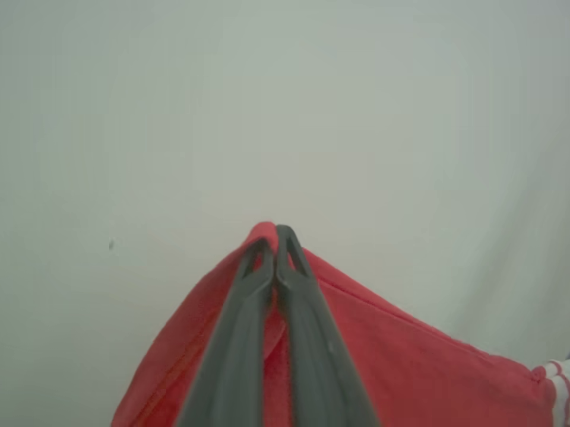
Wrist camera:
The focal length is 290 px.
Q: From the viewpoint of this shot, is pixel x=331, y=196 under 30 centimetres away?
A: no
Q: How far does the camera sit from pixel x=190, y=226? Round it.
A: 31 centimetres
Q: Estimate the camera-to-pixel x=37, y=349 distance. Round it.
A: 26 centimetres
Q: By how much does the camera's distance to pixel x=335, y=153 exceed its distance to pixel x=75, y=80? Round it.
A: 17 centimetres
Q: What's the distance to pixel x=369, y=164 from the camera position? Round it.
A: 45 centimetres
